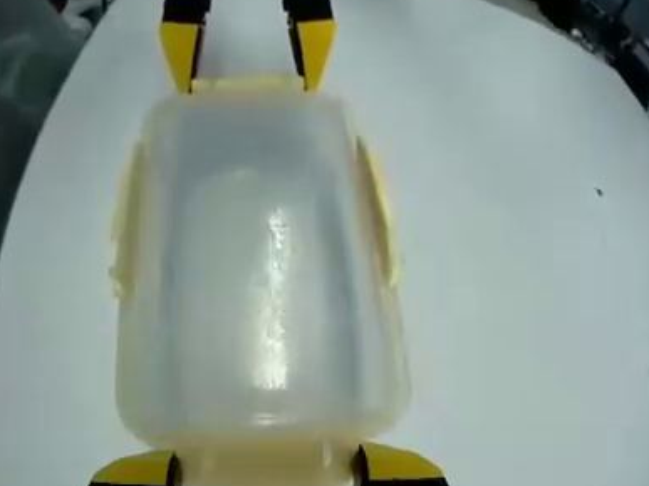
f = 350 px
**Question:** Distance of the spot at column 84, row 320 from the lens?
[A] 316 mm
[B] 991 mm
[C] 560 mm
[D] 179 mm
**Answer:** D

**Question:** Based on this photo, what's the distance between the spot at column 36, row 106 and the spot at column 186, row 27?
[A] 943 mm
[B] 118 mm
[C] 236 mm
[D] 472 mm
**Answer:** C

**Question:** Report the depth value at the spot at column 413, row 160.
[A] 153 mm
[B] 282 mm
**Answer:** B

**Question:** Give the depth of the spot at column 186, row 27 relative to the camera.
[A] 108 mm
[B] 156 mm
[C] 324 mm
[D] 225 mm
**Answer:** B

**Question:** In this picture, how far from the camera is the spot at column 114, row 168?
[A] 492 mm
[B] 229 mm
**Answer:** B

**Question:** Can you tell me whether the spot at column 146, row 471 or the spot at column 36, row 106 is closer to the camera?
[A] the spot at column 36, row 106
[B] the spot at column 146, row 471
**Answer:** B

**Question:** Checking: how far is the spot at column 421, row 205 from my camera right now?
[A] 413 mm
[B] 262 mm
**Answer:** B

